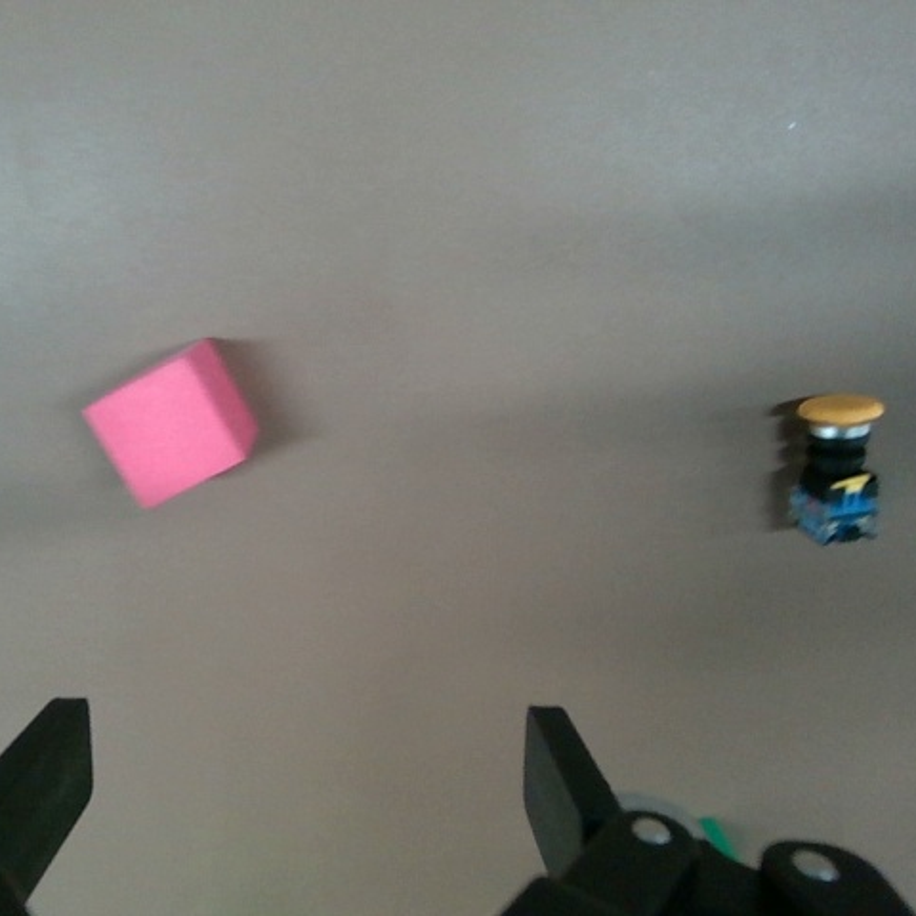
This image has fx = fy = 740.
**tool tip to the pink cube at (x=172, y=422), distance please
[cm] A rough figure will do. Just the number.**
23

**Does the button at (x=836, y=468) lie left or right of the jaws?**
right

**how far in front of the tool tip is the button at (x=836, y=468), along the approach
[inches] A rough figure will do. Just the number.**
9

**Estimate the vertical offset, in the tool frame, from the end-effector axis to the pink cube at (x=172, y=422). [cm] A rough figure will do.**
up by 7

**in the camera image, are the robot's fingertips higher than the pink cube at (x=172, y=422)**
no

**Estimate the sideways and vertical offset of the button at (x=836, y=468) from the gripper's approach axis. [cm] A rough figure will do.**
right by 27 and up by 4

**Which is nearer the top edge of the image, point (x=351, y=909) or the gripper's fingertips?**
the gripper's fingertips

